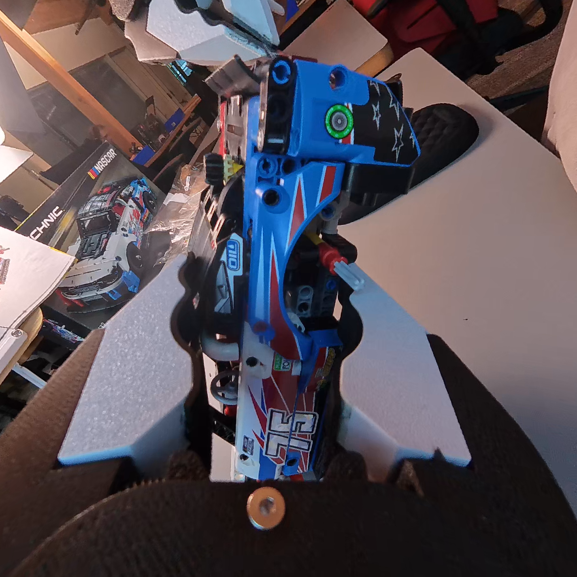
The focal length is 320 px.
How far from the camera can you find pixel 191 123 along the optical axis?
3614 millimetres

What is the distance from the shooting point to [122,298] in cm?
66.6

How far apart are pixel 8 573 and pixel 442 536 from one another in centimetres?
6.4

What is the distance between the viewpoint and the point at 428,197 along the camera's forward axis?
333 millimetres

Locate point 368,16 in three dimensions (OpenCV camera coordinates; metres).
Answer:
(0.203, -0.721, 0.861)

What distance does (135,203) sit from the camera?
2.377ft

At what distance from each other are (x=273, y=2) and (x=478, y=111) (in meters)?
0.289

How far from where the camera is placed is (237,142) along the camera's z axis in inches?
4.67

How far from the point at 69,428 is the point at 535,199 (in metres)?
0.318

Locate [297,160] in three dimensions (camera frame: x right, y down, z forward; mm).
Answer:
(2, -39, 96)

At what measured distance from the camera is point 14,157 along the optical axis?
583mm

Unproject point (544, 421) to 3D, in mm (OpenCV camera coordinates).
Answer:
(131, 69, 174)

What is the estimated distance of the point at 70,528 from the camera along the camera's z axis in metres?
0.046

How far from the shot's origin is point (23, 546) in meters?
0.046

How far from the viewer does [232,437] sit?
13.7cm

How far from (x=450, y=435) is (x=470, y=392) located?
0.048 ft
